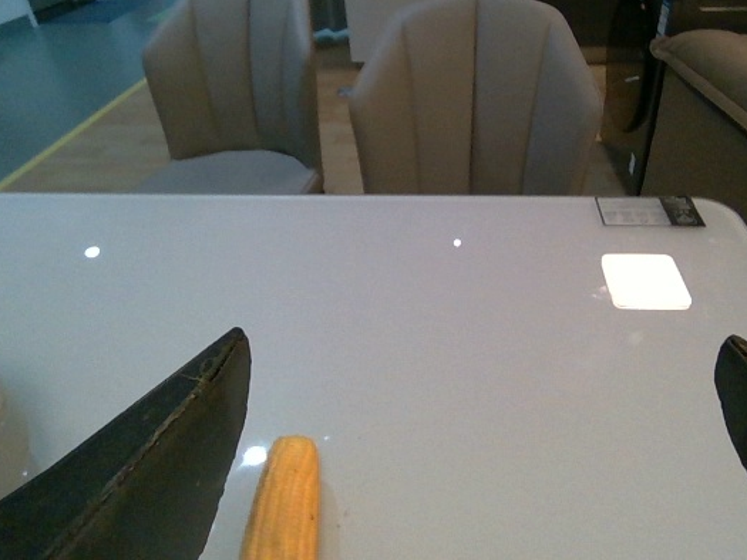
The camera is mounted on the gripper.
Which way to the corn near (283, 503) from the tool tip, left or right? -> left
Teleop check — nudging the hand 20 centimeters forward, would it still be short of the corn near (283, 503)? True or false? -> false
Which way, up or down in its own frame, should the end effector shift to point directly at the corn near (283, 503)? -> down
